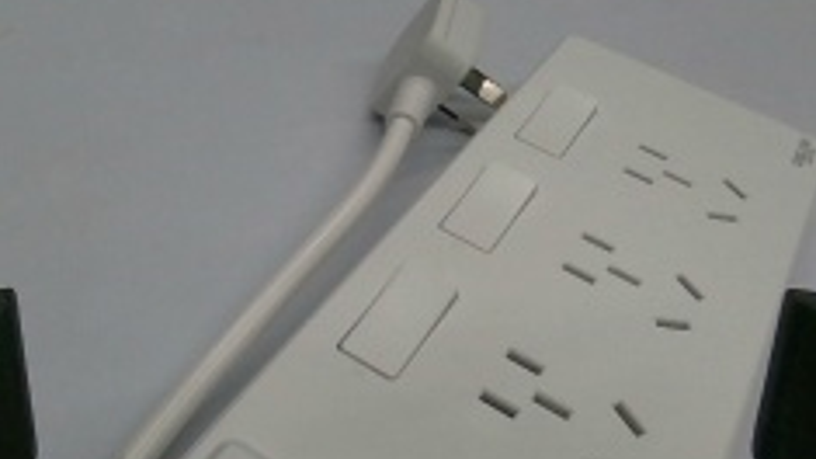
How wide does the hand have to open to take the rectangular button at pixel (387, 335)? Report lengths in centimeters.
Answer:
1.3 cm
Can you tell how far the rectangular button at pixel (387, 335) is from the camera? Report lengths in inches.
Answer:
6.3 in
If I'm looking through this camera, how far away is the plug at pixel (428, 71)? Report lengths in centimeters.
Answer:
21.8 cm
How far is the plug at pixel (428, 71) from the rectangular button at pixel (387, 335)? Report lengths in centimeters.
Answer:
9.6 cm
